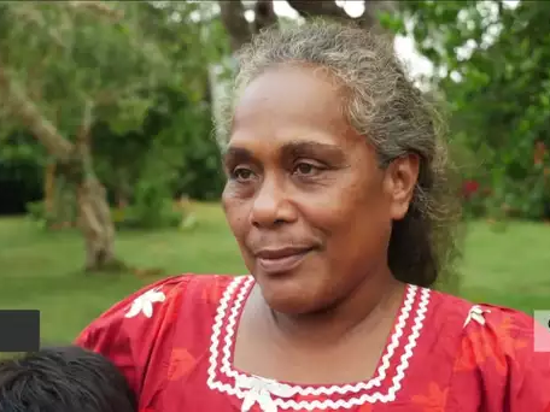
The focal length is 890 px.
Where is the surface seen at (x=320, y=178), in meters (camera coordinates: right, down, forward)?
(0.06, -0.04, 1.20)

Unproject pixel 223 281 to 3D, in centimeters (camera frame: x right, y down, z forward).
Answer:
(-8, 12, 147)

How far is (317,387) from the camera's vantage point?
1.24 meters

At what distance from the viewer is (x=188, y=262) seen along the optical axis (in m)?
10.5

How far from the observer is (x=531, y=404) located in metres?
1.18

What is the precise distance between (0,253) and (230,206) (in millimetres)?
11087

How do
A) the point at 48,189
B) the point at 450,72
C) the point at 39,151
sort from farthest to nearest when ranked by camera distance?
the point at 39,151 > the point at 48,189 > the point at 450,72

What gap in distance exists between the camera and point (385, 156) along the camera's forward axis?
1258mm

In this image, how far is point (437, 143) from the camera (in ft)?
4.70

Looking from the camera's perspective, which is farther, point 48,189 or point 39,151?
point 39,151

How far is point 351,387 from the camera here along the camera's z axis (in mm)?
1229

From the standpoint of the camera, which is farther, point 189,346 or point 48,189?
point 48,189

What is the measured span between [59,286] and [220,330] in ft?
24.9

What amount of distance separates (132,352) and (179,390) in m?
0.13

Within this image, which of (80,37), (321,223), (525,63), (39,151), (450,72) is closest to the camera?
(321,223)

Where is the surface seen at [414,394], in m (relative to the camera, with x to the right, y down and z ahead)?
(0.19, 0.26, 1.20)

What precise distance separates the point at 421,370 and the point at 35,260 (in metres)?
10.3

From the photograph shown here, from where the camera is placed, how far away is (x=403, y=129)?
51.0 inches

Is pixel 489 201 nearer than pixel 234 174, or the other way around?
pixel 234 174

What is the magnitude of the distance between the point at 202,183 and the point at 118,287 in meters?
11.5

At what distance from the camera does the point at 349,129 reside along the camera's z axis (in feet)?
3.99

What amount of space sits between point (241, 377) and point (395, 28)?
6.08ft

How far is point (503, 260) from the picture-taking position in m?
9.53
